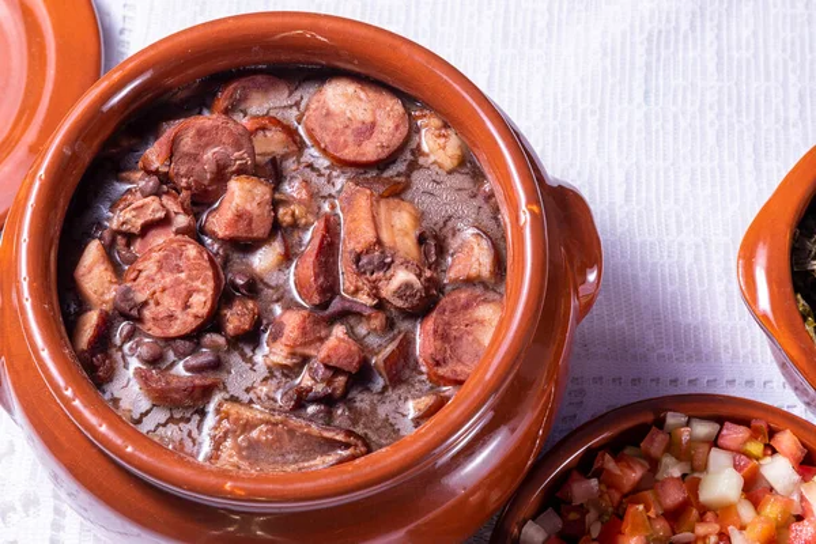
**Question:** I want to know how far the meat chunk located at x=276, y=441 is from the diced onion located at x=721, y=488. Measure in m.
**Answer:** approx. 0.200 meters

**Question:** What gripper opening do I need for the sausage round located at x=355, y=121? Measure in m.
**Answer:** approx. 0.038 meters

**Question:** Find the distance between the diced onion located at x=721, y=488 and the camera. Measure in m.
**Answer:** approx. 0.666 meters

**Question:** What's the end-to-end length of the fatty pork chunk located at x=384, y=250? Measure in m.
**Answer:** approx. 0.051 meters

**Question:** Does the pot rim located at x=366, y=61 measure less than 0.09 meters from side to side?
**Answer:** no

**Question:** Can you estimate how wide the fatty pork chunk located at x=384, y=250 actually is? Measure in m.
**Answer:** approx. 0.031 meters

